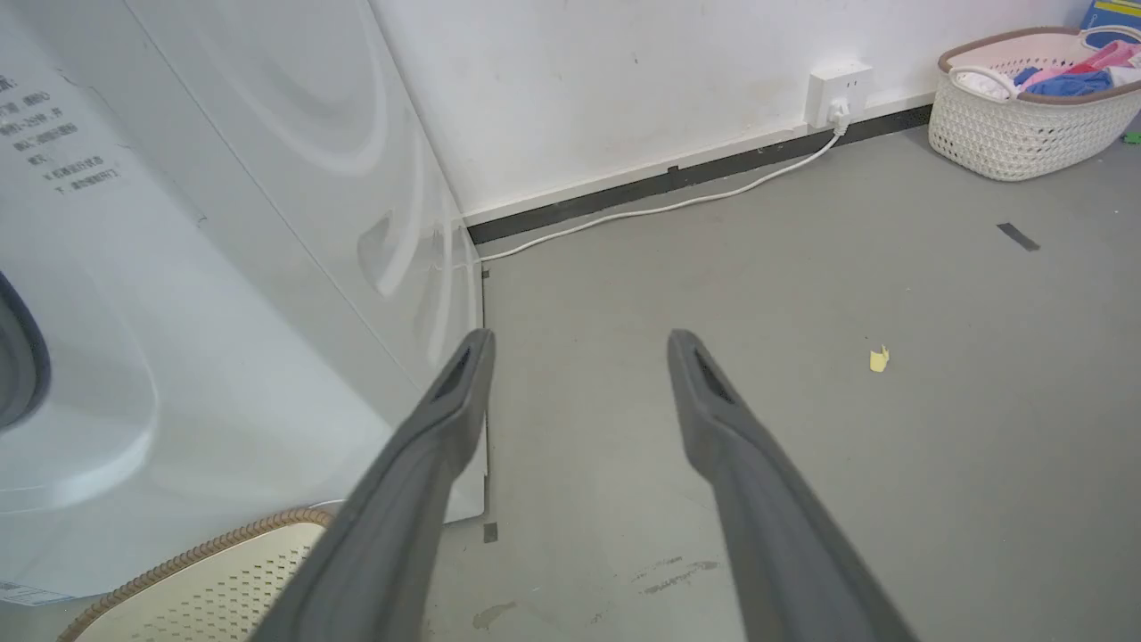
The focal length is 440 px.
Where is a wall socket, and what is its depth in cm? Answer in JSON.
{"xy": [841, 81], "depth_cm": 71.6}
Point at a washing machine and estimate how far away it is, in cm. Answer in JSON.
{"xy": [239, 261], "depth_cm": 21.3}
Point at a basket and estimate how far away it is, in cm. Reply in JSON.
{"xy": [1016, 136], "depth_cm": 62.6}
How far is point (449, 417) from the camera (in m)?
0.081
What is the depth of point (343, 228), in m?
0.325
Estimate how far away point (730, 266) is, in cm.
68.7
